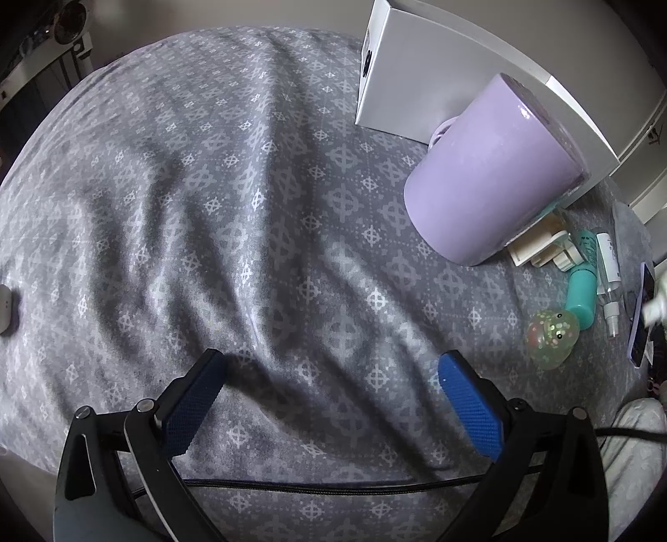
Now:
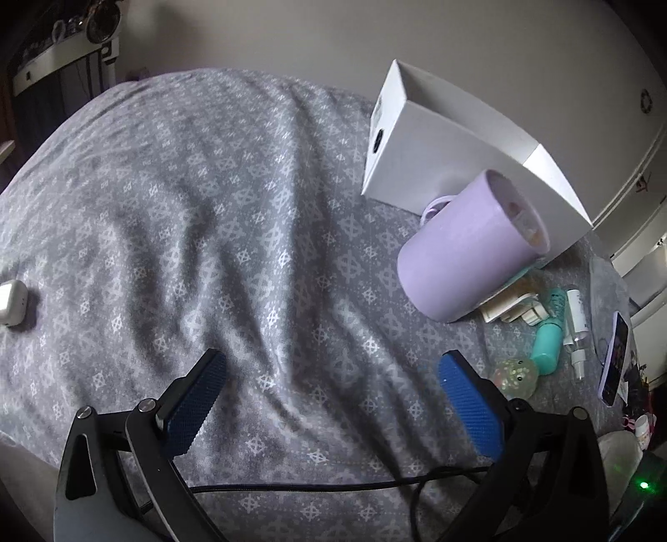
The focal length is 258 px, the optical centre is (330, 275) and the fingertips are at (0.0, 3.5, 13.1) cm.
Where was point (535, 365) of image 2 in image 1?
[575, 318]
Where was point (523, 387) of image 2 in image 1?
[563, 346]
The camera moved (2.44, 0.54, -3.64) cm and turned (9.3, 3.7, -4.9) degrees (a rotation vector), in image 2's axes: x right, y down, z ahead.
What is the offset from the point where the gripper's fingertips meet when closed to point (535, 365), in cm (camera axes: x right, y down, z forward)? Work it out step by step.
In image 1: (575, 318)
Lens distortion: too large to triangulate
Estimated depth ≈ 17.1 cm
Right of the camera ≈ 18.9 cm
Down from the camera ≈ 8.4 cm
From the fingertips = (right, down, depth) - fingertips = (18.9, 8.4, 17.1) - (0.0, 3.5, 13.1) = (18.9, 4.9, 4.0) cm
Would the fingertips close on that exact spot? no
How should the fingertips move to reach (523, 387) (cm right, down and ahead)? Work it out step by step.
In image 1: (563, 346)
Lens distortion: too large to triangulate
Estimated depth ≈ 16.2 cm
Right of the camera ≈ 16.9 cm
Down from the camera ≈ 9.8 cm
From the fingertips = (right, down, depth) - fingertips = (16.9, 9.8, 16.2) - (0.0, 3.5, 13.1) = (16.9, 6.3, 3.1) cm
Would the fingertips close on that exact spot? no
